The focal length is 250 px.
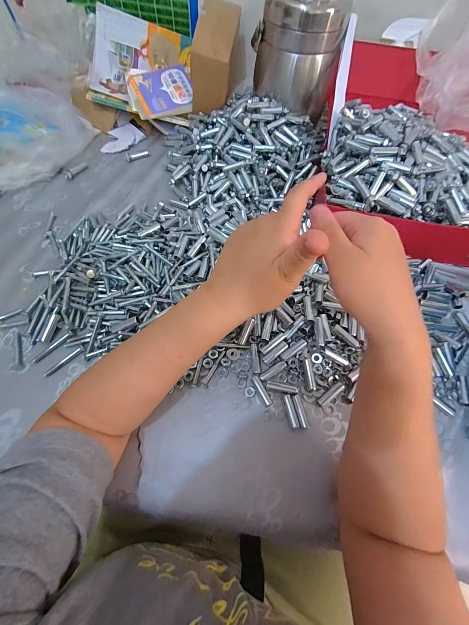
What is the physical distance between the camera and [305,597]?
14.29 inches

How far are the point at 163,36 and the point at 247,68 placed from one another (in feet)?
0.664

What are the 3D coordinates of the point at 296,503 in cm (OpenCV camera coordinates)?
(6.7, 20.6, 27.5)

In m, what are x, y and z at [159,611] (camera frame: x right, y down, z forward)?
(-0.056, 0.224, 0.191)

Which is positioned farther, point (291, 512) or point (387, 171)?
point (387, 171)

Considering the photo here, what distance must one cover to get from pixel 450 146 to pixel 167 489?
25.19 inches

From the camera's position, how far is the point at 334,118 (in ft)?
1.490

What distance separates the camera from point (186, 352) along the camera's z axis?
21.5 cm

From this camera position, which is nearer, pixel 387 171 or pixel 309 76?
pixel 387 171

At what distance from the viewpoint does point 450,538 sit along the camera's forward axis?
277 millimetres

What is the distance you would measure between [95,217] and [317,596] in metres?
0.684

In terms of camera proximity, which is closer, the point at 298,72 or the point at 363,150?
the point at 363,150

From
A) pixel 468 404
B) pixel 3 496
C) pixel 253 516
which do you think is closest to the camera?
pixel 3 496

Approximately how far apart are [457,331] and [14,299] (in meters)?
0.653

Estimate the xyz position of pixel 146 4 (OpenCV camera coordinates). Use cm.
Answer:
(-19.9, -69.5, 57.5)

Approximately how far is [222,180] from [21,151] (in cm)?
37.5

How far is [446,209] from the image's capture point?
0.381 metres

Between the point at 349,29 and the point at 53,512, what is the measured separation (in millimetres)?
782

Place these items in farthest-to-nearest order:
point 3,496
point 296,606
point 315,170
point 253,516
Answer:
point 315,170 → point 296,606 → point 253,516 → point 3,496

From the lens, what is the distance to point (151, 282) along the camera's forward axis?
37.9 cm

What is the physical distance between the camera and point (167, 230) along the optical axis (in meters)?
0.427

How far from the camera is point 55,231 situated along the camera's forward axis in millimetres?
442

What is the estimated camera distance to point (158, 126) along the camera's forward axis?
1.934 ft
